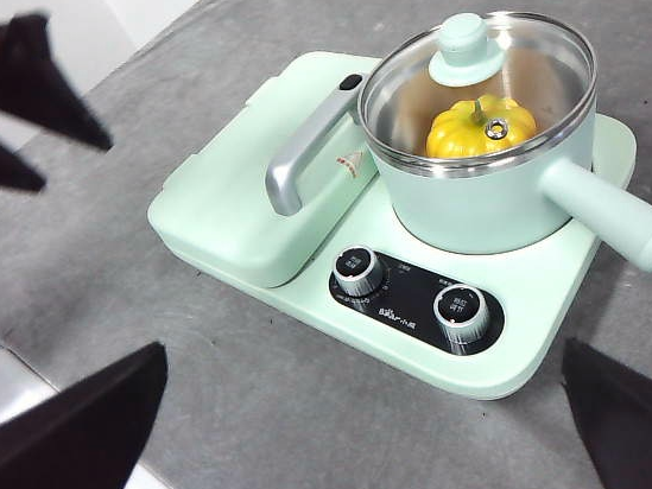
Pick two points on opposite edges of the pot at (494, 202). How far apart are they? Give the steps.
Real size ~ 17.5 cm
Edges: (473, 253), (496, 12)
Size in the image = sqrt((496 - 473)**2 + (253 - 12)**2) = 242 px
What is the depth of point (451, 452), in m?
0.353
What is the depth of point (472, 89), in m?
0.353
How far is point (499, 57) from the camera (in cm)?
34.3
